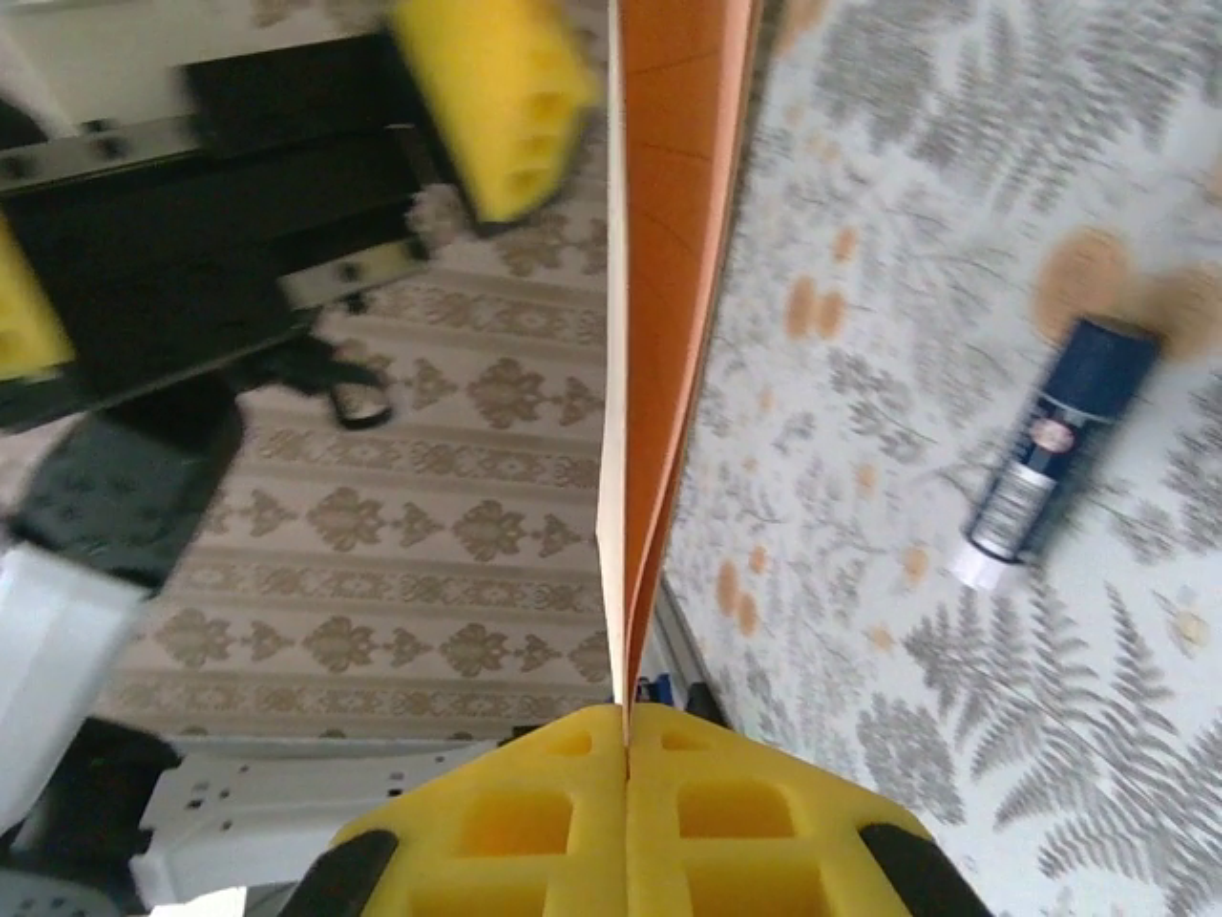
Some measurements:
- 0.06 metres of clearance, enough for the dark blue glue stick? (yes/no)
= Yes.
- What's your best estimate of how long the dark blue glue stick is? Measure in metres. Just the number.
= 0.099
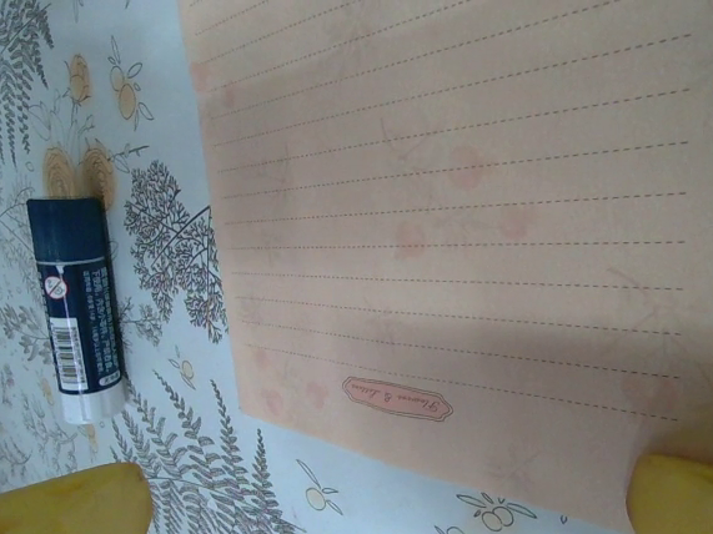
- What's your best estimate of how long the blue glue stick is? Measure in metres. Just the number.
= 0.095
